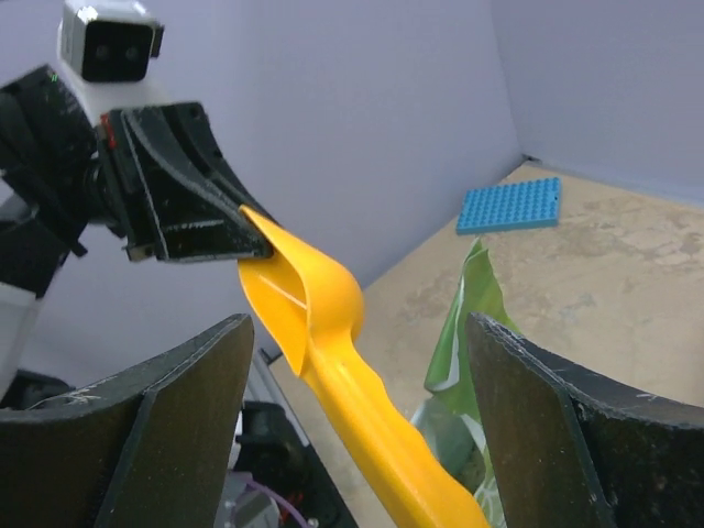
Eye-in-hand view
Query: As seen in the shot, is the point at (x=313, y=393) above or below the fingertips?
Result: In the shot, the point at (x=313, y=393) is below the fingertips.
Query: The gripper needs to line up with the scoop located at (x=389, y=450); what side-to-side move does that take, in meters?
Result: Approximately 0.012 meters right.
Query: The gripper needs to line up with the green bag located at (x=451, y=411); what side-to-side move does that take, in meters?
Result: Approximately 0.072 meters right.
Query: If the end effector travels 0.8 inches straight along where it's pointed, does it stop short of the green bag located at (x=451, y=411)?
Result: yes
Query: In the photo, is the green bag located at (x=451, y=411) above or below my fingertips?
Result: In the photo, the green bag located at (x=451, y=411) is below the fingertips.
